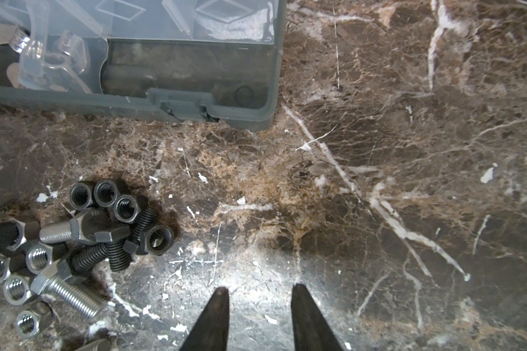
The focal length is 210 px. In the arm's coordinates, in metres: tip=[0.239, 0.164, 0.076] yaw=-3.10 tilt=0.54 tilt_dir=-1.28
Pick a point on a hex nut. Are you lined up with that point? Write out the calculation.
Hex nut: pixel (33, 320)
Going straight down, the gripper lands at: (272, 252)
Error right in the image: about -0.200 m
Error up in the image: about -0.058 m
Image right, in the arm's axes = (cos(yaw), sin(yaw)) = (cos(-3.10), sin(-3.10)) = (-0.999, -0.042)
Image up, in the arm's axes = (-sin(yaw), cos(yaw)) = (0.042, -0.999)
Move = error right * image right + error up * image up = -0.200 * (-0.999, -0.042) + (-0.058) * (0.042, -0.999) = (0.197, 0.066) m
New position = tip + move = (0.239, 0.164) + (0.197, 0.066) = (0.436, 0.230) m
Length of the move = sqrt(0.197^2 + 0.066^2) = 0.208 m
Lined up (within 0.02 m)? 0.208 >= 0.02, so no
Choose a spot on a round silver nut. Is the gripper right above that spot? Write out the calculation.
Round silver nut: pixel (19, 294)
Going straight down, the gripper lands at: (272, 252)
Error right in the image: about -0.208 m
Error up in the image: about -0.036 m
Image right, in the arm's axes = (cos(yaw), sin(yaw)) = (cos(-3.10), sin(-3.10)) = (-0.999, -0.042)
Image up, in the arm's axes = (-sin(yaw), cos(yaw)) = (0.042, -0.999)
Move = error right * image right + error up * image up = -0.208 * (-0.999, -0.042) + (-0.036) * (0.042, -0.999) = (0.206, 0.045) m
New position = tip + move = (0.239, 0.164) + (0.206, 0.045) = (0.445, 0.209) m
Length of the move = sqrt(0.206^2 + 0.045^2) = 0.211 m
Lined up (within 0.02 m)? 0.211 >= 0.02, so no
